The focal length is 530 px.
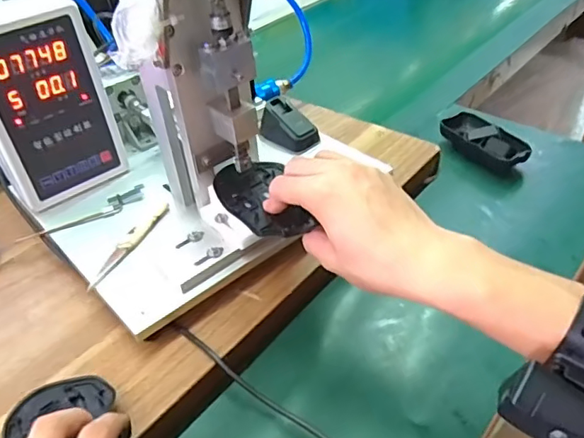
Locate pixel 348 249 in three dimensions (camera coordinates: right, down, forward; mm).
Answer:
(38, 20, 353)

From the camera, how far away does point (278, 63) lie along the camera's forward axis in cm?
115.4

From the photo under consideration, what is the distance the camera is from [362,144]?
0.638m

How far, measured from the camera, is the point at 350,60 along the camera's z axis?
133.6cm

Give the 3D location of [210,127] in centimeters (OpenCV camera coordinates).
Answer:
(-6.9, -7.8, 44.7)

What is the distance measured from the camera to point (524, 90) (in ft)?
4.262

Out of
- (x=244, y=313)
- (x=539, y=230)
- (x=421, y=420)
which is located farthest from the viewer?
(x=539, y=230)

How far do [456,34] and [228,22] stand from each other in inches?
38.99

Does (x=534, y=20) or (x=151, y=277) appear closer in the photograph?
(x=151, y=277)

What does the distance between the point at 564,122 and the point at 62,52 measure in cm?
117.2

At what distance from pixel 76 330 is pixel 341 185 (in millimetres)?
265

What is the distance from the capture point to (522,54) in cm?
92.8

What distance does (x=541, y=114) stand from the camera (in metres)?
1.290

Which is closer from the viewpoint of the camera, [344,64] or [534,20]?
[534,20]

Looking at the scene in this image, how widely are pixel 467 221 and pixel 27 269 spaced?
446mm

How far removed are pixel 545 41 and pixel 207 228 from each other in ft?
2.751

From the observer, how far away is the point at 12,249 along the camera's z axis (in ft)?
1.724

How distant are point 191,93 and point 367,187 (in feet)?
0.545

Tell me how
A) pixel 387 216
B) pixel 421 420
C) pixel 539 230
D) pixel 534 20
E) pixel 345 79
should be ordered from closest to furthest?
pixel 387 216
pixel 421 420
pixel 539 230
pixel 534 20
pixel 345 79

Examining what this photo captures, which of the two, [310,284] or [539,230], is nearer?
[310,284]

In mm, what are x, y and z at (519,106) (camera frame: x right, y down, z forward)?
(566, -280, 1306)

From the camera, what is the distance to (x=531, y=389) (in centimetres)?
28.1

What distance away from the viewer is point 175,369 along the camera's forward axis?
1.326 ft
